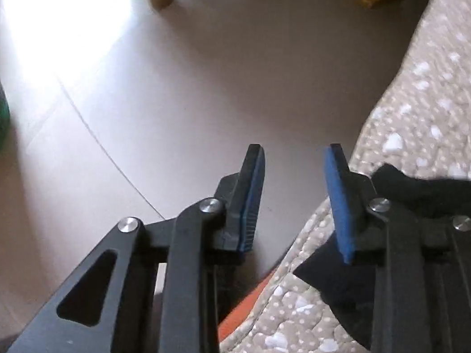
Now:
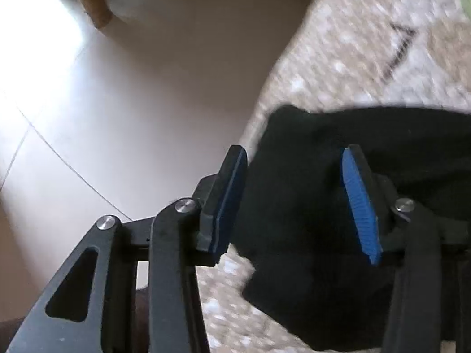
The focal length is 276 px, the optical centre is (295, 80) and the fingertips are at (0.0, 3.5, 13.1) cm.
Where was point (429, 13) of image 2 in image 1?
out of view
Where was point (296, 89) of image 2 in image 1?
[393, 147]
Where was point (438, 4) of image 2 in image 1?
out of view
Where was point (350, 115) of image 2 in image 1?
[442, 184]
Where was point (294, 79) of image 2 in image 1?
[391, 136]
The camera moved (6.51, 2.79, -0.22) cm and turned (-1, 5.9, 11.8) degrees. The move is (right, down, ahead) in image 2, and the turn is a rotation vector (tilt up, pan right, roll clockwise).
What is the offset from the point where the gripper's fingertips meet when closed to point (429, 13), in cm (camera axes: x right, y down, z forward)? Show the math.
Same point in image 1: out of view, so can't triangulate
Estimated depth ~ 22.9 cm
Right of the camera ~ 12.4 cm
Down from the camera ~ -6.2 cm
Offset = (right, down, depth) - fingertips = (12.4, -6.2, 22.9) - (0.0, 3.5, 13.1) = (12.4, -9.7, 9.8) cm
Between the fingers? no
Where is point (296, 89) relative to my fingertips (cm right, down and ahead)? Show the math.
Same point in image 1: (393, 147)
Lens distortion: too large to triangulate
Estimated depth ~ 22.0 cm
Right of the camera = (x - centre x) * depth / focal length = (296 - 295) * 22.0 / 276 = 0.1 cm
Down from the camera = (y - centre y) * depth / focal length = (89 - 80) * 22.0 / 276 = 0.7 cm
Offset = (right, down, depth) - fingertips = (0.1, 0.7, 22.0) - (0.0, 3.5, 13.1) = (0.1, -2.8, 8.9) cm
Between the fingers? no
